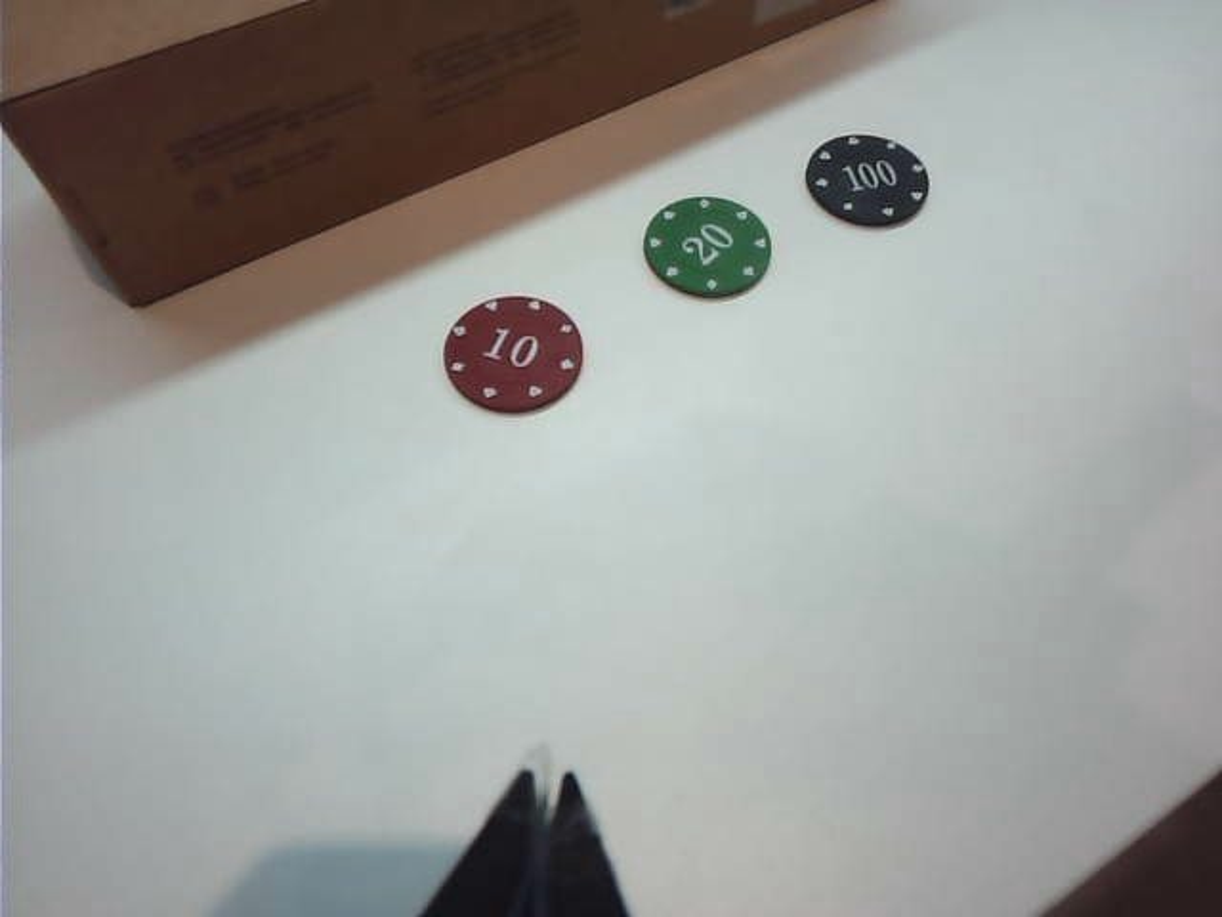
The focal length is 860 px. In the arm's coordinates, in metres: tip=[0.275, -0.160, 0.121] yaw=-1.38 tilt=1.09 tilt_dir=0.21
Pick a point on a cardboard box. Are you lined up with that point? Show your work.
Cardboard box: at (287, 134)
Where the gripper would land if it went straight down: (591, 911)
Offset right in the picture ~ -0.085 m
Offset up in the picture ~ 0.177 m
Picture right, in the arm's axes = (cos(yaw), sin(yaw)) = (cos(-1.38), sin(-1.38)) = (0.190, -0.982)
Picture up, in the arm's axes = (-sin(yaw), cos(yaw)) = (0.982, 0.190)
Move = offset right * picture right + offset up * picture up = -0.085 * (0.190, -0.982) + 0.177 * (0.982, 0.190) = (0.158, 0.117) m
Goal = tip + move = (0.275, -0.160) + (0.158, 0.117) = (0.433, -0.043) m
Distance to move = sqrt(0.158**2 + 0.117**2) = 0.197 m
Lined up (within 0.02 m)? 0.197 >= 0.02, so no
